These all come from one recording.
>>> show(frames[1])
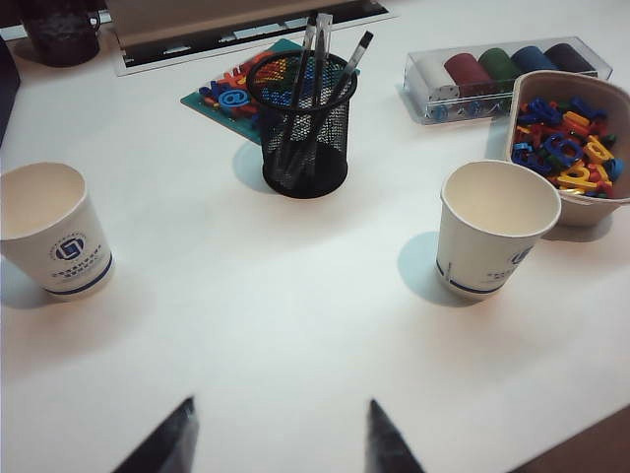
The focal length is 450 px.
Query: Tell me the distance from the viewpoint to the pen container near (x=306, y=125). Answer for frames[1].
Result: Roughly 35.0 centimetres
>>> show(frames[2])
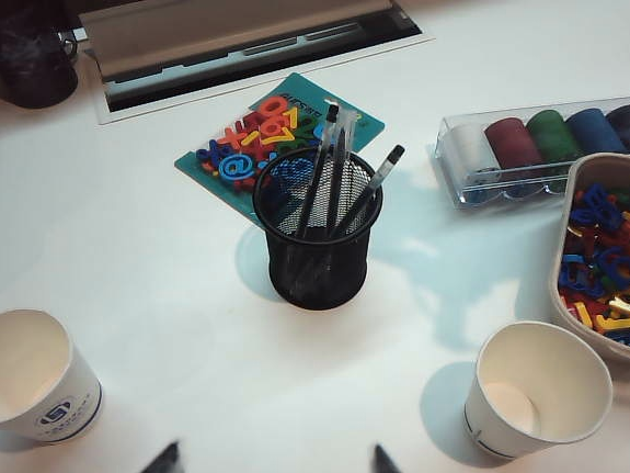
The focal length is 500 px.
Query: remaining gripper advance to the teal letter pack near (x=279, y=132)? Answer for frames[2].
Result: Roughly 43.6 centimetres
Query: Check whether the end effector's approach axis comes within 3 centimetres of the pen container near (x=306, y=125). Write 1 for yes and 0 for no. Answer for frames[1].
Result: 1
